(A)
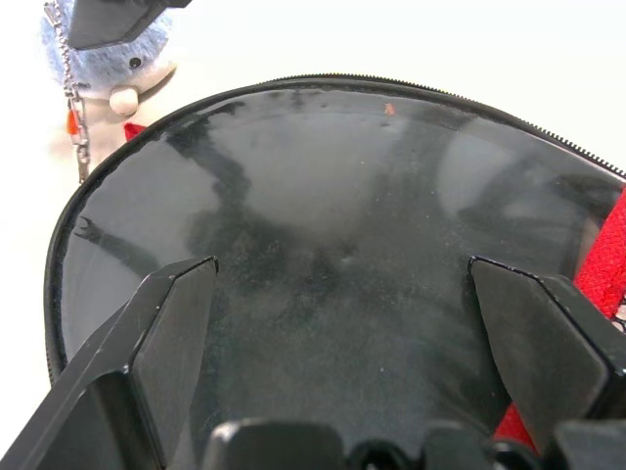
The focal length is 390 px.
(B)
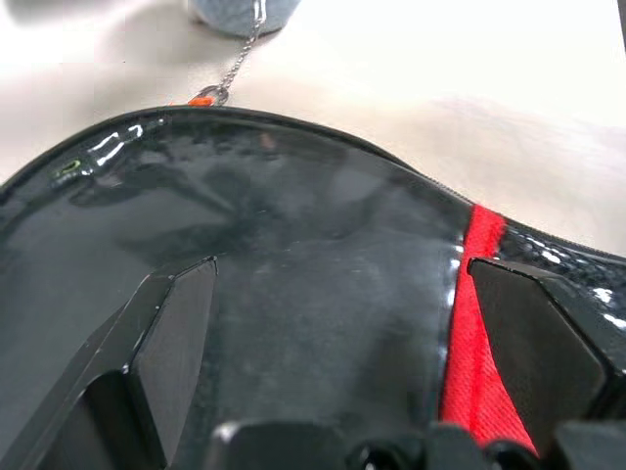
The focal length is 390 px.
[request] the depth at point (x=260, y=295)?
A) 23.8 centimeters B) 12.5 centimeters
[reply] B) 12.5 centimeters
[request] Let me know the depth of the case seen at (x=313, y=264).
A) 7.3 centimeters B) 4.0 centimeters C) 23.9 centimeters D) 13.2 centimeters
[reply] D) 13.2 centimeters
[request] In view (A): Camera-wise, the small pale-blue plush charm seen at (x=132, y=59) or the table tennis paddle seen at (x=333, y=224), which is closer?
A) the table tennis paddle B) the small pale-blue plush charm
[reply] A) the table tennis paddle
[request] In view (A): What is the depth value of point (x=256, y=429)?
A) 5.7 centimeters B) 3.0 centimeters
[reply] A) 5.7 centimeters
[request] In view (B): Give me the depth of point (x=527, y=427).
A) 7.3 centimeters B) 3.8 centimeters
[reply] A) 7.3 centimeters
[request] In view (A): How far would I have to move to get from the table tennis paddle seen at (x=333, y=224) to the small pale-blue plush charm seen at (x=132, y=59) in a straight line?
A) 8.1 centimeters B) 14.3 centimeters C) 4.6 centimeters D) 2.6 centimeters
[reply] B) 14.3 centimeters
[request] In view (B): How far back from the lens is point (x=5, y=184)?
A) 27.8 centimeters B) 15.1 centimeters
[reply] B) 15.1 centimeters
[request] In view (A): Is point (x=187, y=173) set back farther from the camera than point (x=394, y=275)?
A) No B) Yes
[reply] B) Yes
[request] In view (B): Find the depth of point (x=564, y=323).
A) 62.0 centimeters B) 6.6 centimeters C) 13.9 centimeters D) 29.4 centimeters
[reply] B) 6.6 centimeters
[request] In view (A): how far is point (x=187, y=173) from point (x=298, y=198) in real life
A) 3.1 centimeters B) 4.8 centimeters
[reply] B) 4.8 centimeters
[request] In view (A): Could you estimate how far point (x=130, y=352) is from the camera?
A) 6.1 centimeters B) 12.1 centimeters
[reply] A) 6.1 centimeters
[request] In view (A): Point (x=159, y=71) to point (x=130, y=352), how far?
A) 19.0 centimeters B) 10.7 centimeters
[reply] A) 19.0 centimeters
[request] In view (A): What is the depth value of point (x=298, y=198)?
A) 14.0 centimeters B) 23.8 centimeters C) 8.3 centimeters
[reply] A) 14.0 centimeters
